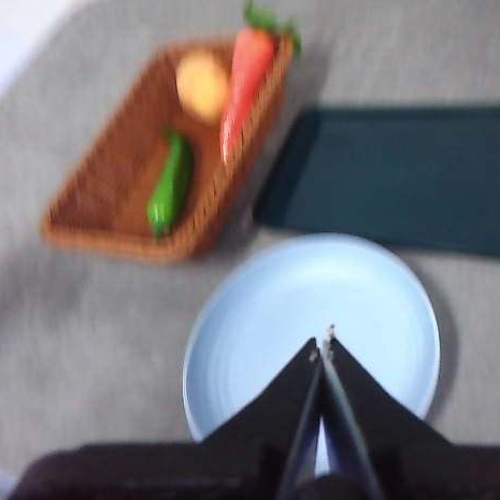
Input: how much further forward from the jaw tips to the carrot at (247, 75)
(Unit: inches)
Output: 16.4 inches.
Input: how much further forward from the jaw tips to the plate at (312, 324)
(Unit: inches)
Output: 9.6 inches.
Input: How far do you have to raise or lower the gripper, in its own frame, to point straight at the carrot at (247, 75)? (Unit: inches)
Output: Up by 2.6 inches.
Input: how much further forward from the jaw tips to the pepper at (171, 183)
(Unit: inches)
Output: 14.7 inches.
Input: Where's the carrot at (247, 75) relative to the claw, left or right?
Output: Left.
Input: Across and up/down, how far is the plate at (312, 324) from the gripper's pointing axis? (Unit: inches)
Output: Left by 0.3 inches / down by 4.8 inches.
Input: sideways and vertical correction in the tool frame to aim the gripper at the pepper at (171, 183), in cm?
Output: Left by 15.1 centimeters / down by 3.5 centimeters.
